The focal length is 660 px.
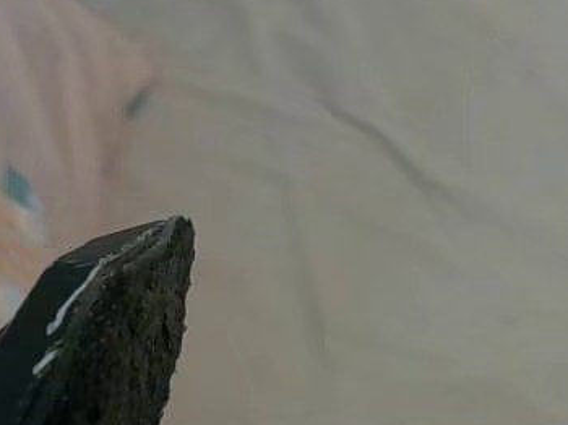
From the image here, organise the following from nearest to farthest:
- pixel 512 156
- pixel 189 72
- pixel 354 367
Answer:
pixel 354 367 → pixel 512 156 → pixel 189 72

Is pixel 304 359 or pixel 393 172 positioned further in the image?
pixel 393 172

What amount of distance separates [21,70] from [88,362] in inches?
15.25

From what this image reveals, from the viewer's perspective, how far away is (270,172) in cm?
49.6

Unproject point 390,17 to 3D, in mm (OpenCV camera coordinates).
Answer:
(97, -179, 590)

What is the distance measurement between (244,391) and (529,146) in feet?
0.871

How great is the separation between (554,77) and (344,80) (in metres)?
0.170

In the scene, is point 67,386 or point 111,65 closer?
point 67,386

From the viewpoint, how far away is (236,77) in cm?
56.7

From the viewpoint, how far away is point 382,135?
0.500 metres

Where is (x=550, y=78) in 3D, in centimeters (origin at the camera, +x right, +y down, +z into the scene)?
(21.6, -10.8, 51.2)

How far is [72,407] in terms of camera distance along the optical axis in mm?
67

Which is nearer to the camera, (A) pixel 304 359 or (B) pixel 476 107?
(A) pixel 304 359

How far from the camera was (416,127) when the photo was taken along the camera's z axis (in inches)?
19.68

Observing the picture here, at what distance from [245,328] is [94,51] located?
24.4cm

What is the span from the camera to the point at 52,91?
1.429ft

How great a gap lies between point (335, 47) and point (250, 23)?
0.092 meters

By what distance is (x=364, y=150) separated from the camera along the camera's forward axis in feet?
1.621

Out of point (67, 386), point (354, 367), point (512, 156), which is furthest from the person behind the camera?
point (512, 156)

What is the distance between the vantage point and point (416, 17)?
586mm

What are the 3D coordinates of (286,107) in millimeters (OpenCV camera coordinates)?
(2, -85, 534)

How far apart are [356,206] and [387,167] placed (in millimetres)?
42

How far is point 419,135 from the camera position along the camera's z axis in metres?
0.495
